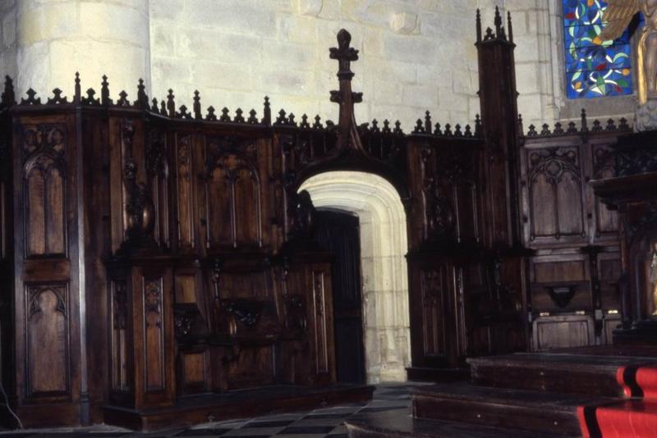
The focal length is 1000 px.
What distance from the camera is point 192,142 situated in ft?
30.0

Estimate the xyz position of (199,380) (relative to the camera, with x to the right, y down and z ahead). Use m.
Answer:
(-1.16, 1.45, 8.92)

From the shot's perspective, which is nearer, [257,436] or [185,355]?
[257,436]

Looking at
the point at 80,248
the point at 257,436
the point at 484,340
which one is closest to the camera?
the point at 257,436

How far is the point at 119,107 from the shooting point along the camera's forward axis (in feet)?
28.2

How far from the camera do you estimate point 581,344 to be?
1121 centimetres

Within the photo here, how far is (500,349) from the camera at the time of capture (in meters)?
10.7

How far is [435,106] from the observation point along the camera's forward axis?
37.7ft

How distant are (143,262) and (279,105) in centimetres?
275

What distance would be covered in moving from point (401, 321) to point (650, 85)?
4263mm

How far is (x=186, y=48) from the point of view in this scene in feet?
31.2

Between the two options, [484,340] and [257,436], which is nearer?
[257,436]

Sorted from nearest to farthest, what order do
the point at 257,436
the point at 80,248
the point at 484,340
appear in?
the point at 257,436
the point at 80,248
the point at 484,340

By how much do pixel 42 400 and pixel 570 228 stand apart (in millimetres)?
6133

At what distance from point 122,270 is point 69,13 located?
7.93 feet

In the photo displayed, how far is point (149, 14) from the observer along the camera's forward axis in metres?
9.37

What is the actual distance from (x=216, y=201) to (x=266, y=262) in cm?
75

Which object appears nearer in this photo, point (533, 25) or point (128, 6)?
point (128, 6)

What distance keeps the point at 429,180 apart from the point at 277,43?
2.21m

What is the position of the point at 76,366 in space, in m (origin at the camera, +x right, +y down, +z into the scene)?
(-2.12, 1.24, 8.40)

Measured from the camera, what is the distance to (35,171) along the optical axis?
28.0ft

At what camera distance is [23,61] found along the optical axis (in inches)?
360

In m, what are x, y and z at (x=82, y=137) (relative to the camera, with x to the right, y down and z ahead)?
(-2.11, -0.70, 8.56)
